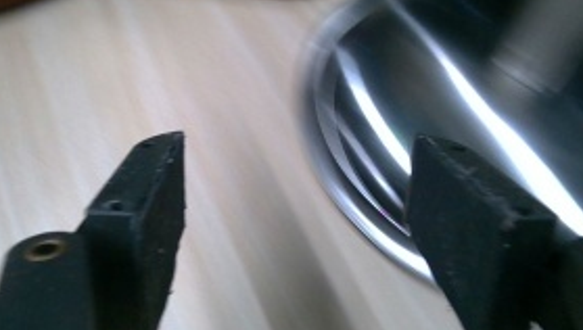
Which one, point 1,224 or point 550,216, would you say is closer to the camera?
point 550,216

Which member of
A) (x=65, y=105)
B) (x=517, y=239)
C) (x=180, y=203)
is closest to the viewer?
(x=517, y=239)

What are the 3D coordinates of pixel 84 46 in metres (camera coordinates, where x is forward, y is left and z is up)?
(0.186, 0.089, 0.051)

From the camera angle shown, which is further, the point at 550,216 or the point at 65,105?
the point at 65,105

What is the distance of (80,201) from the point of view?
0.505 ft

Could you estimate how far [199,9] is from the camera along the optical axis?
19.3 cm

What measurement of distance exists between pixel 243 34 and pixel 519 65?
0.334ft

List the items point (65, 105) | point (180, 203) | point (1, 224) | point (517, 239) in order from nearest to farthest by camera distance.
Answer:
1. point (517, 239)
2. point (180, 203)
3. point (1, 224)
4. point (65, 105)

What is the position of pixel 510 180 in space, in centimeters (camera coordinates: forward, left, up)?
(8.1, -3.7, -0.2)

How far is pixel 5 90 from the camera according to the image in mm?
176

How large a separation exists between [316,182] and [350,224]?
1.8cm

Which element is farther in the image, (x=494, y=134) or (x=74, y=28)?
(x=74, y=28)

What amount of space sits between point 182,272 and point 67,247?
84 mm

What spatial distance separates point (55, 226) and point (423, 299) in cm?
12.0

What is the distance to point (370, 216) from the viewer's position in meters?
0.147

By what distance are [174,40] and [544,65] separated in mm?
134

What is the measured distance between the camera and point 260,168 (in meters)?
0.158

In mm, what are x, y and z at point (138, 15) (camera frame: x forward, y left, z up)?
(192, 68, 66)

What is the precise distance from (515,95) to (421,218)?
0.275 feet

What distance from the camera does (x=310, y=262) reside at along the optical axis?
0.473 ft

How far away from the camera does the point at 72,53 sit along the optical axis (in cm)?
18.4

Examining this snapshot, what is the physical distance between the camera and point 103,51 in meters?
0.184

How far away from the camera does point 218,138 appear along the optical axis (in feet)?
0.538
